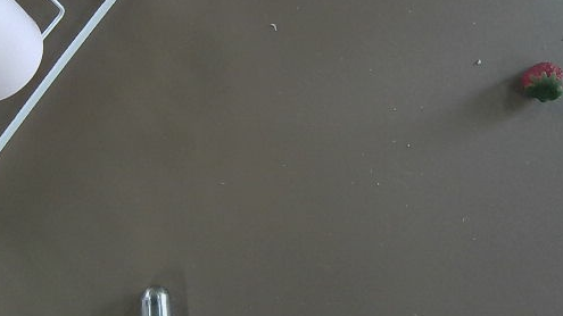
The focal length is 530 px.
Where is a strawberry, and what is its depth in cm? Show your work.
Location: (544, 81)
Edges: (543, 63), (543, 101)
Apparent size = 101 - 63 = 38 px
Real size ≈ 3.2 cm
Depth = focal length * real size / apparent size = 530 * 3.2 / 38 = 44.6 cm
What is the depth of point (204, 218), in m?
0.418
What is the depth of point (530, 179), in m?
0.436
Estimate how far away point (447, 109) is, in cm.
44.3
